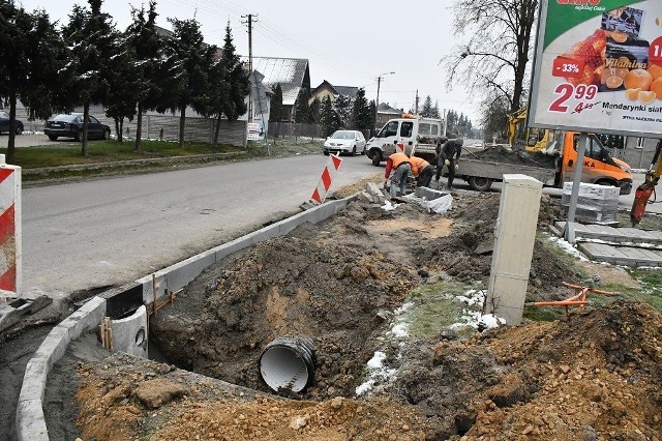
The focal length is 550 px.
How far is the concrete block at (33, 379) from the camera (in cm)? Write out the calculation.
Edge pixels: (41, 357), (29, 400)
Real size: about 29.9 cm
Apparent size = sqrt((41 - 29)^2 + (400 - 357)^2) = 45 px
Depth = focal length * real size / apparent size = 550 * 29.9 / 45 = 365.4 cm
